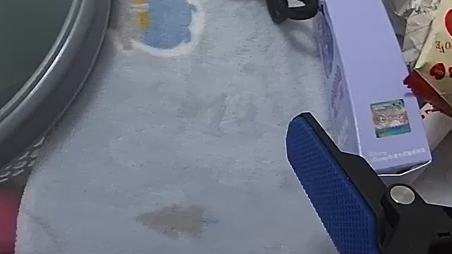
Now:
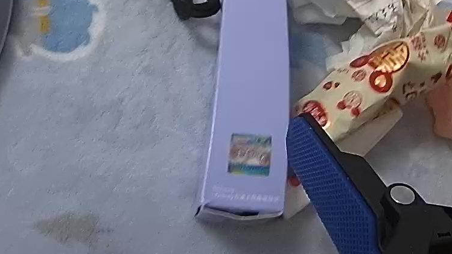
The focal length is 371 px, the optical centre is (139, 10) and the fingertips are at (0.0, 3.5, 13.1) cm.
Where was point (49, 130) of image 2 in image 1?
[154, 124]
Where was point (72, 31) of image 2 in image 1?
[172, 29]
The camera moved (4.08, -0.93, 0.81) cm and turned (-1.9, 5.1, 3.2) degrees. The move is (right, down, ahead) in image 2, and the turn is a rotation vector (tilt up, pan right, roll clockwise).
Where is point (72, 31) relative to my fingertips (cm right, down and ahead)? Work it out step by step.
In image 1: (172, 29)
Lens distortion: small
With the camera's turn undone = (172, 29) rotated by (1.9, -5.1, -3.2) degrees = (140, 16)
Shift in x = 140 − 72 = 68 px
Pixels from centre = 140 − 139 = 1 px
Depth = (focal length × move right − pixels from centre × move ahead) / shift = (371 × 4.08 − 1 × 0.81) / 68 = (1513.68 − 0.81) / 68 = 1512.87 / 68 = 22.2 cm
Right of the camera = (x − centre x) × depth / focal length = (72 − 139) × 22.2 / 371 = -4.0 cm
Down from the camera = (y − centre y) × depth / focal length = (31 − 10) × 22.2 / 371 = 1.3 cm
Offset = (right, down, depth) − fingertips = (-4.0, 1.3, 22.2) − (0.0, 3.5, 13.1) = (-4.0, -2.2, 9.1) cm
Between the fingers? no
